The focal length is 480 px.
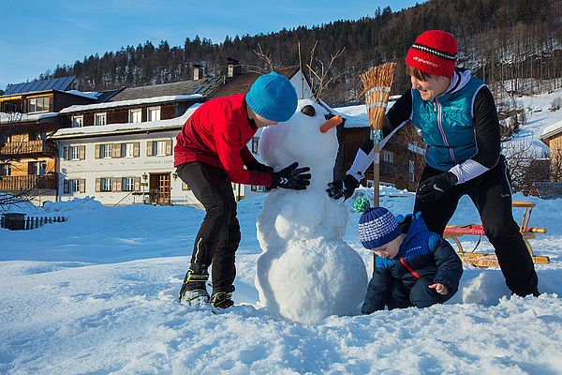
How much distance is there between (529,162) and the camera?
21.8 metres

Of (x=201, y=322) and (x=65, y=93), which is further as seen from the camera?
(x=65, y=93)

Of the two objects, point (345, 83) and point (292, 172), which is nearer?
point (292, 172)

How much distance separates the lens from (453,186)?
109 inches

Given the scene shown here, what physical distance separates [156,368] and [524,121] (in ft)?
171

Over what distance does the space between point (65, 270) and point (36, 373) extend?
2456 millimetres

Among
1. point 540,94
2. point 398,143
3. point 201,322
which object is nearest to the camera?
point 201,322

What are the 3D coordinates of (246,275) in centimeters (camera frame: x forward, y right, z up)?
(404, -29, -74)

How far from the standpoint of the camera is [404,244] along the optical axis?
8.81ft

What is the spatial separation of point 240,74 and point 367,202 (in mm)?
26406

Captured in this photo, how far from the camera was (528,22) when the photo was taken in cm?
7481

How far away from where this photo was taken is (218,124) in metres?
2.63

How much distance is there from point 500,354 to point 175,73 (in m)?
77.2

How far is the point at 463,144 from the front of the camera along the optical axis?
2.75 metres

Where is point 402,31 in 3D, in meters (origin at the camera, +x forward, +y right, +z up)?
(78.06, 19.82, 25.48)

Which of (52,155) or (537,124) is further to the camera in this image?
(537,124)

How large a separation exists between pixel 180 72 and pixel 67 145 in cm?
4981

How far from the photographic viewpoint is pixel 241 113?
8.71 ft

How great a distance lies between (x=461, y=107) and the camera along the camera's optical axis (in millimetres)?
2629

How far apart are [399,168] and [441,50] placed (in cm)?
2439

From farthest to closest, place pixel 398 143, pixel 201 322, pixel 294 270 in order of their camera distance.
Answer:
1. pixel 398 143
2. pixel 294 270
3. pixel 201 322

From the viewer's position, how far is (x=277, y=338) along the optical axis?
180 cm

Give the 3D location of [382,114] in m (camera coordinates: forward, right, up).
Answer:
(3.38, 0.72, 0.51)
